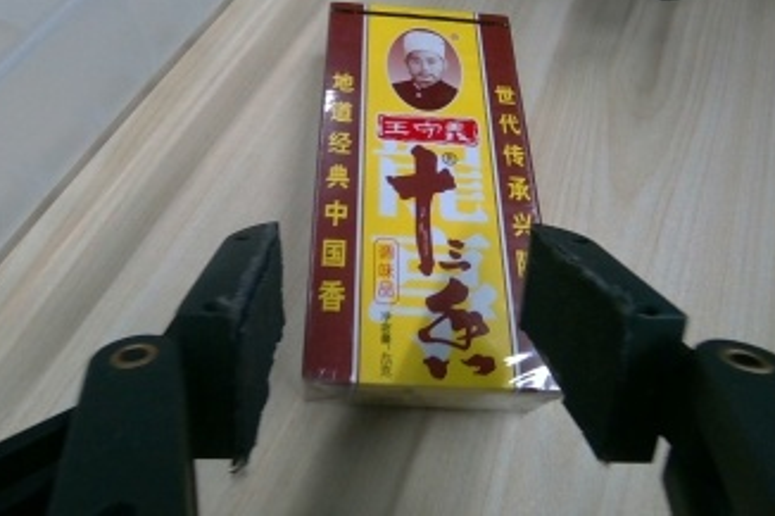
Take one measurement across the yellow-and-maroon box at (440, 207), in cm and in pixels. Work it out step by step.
Real span ≈ 5.7 cm
Endpoints: (317, 198), (538, 215)
Apparent span = √((538 - 317)² + (215 - 198)²) = 222 px
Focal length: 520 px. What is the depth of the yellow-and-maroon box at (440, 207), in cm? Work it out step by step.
Distance = focal length × real span / apparent span = 520 × 5.7 / 222 = 13.4 cm
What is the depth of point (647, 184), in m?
0.171
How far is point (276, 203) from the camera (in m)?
0.156
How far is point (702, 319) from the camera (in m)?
0.150
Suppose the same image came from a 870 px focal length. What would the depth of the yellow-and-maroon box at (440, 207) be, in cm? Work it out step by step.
Distance = focal length × real span / apparent span = 870 × 5.7 / 222 = 22.3 cm
